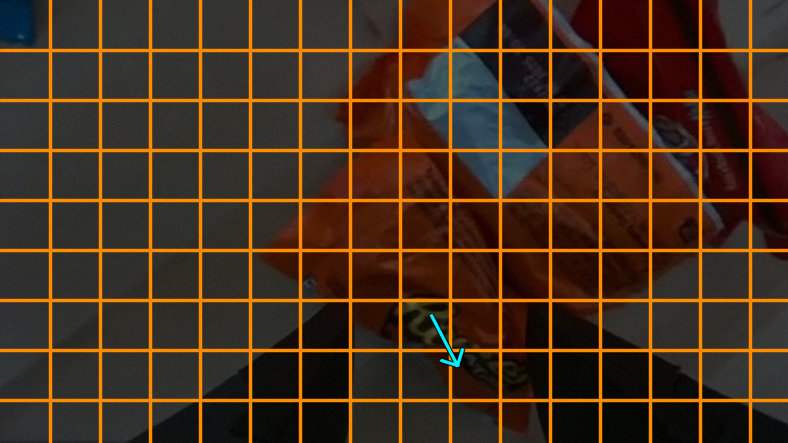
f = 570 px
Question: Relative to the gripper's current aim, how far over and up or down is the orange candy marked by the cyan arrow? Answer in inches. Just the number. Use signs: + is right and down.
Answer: 0.1, 0.4

